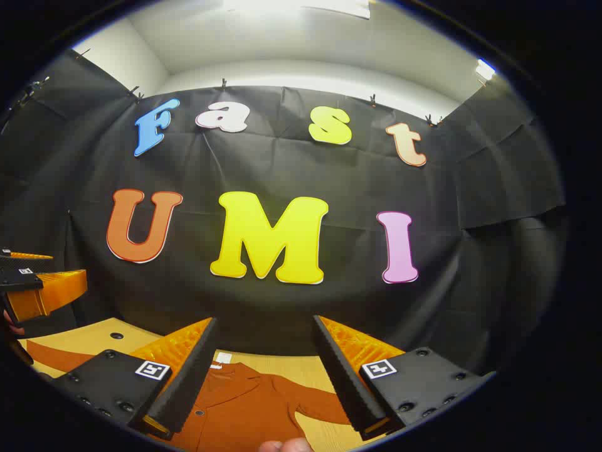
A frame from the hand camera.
1. Find the depth of point (x=134, y=183).
586 mm.
2. Find the depth of point (x=208, y=176).
647 mm.
3. Find the depth of point (x=308, y=144).
754 mm.
4. Find the depth of point (x=434, y=231).
715 mm.
5. Find the depth of point (x=298, y=129).
768 mm.
